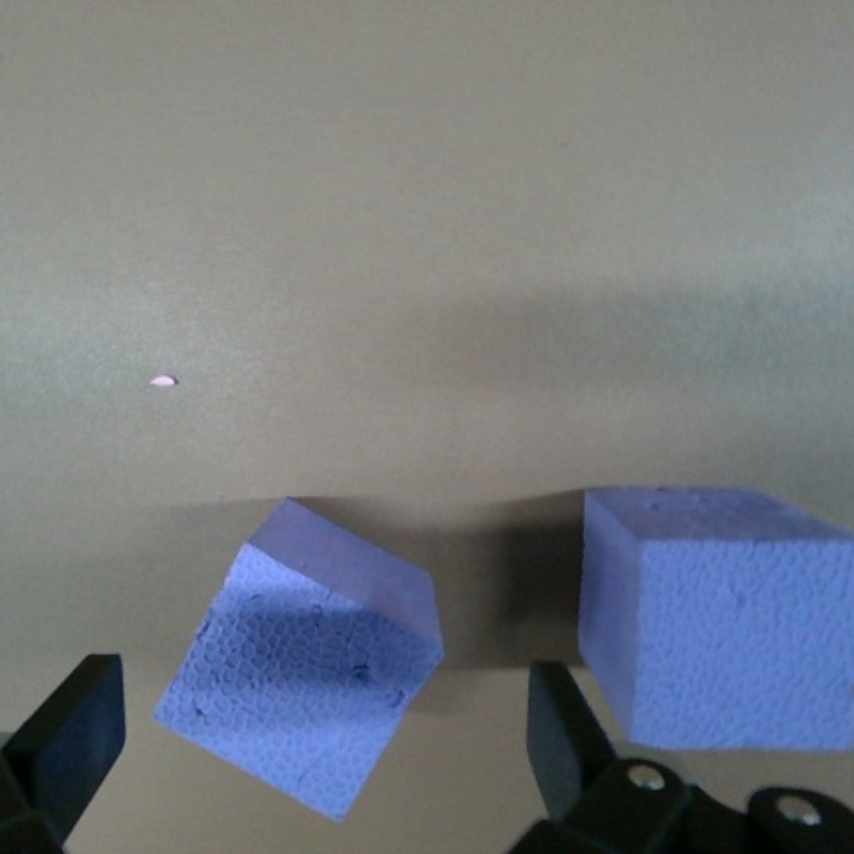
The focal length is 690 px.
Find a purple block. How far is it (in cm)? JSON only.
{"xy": [723, 612], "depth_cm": 17.9}
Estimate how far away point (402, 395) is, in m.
0.237
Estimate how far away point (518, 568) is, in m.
0.243
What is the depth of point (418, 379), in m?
0.236
